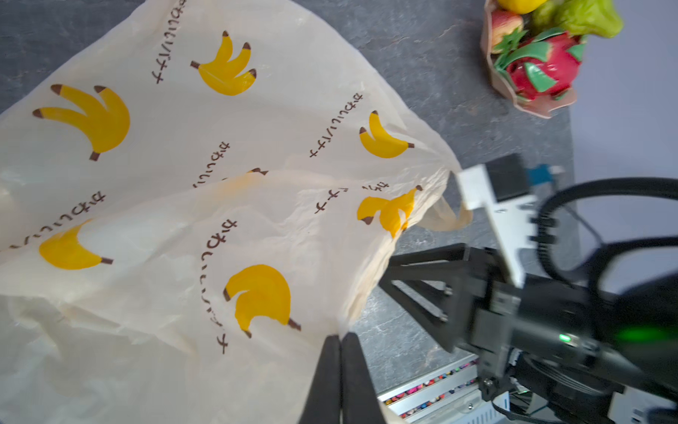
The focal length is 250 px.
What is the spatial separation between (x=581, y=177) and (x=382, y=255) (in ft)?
2.357

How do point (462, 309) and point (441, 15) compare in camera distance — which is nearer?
point (462, 309)

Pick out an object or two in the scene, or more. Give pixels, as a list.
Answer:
- cream banana-printed plastic bag (167, 141)

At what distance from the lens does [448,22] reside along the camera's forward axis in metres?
0.439

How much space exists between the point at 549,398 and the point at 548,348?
1.154 ft

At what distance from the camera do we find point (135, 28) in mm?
228

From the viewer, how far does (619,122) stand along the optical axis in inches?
21.04

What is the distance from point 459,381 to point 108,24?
667mm

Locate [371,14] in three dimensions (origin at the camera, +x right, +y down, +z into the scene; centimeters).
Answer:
(4.9, -28.1, 38.0)

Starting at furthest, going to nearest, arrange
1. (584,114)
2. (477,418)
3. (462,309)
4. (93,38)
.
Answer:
(584,114) → (477,418) → (93,38) → (462,309)

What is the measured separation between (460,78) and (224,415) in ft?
1.724

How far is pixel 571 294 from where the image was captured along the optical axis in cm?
18.7

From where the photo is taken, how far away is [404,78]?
402 millimetres

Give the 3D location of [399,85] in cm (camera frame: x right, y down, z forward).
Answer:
(9.6, -18.7, 39.8)

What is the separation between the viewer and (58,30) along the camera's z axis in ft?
0.800

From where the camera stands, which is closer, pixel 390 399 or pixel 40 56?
pixel 40 56

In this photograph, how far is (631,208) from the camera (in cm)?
54.0

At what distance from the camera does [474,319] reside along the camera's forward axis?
0.614 ft
